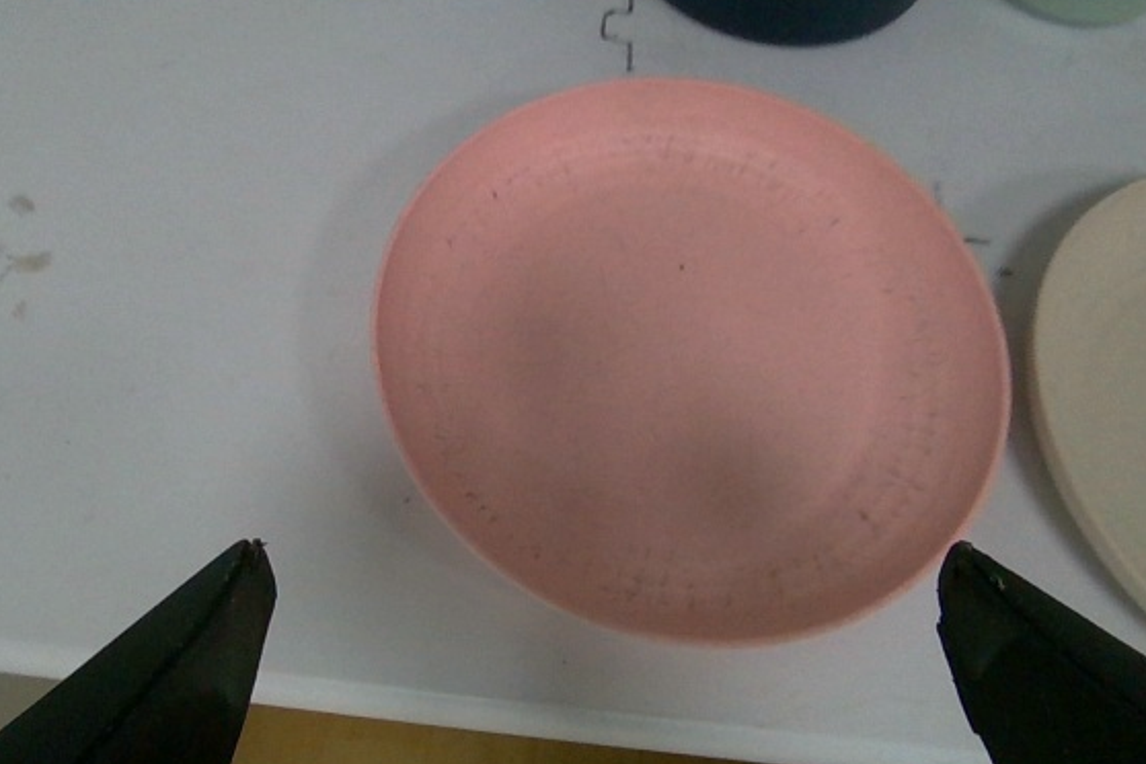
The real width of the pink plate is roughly 9 inches.
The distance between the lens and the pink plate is 13 inches.
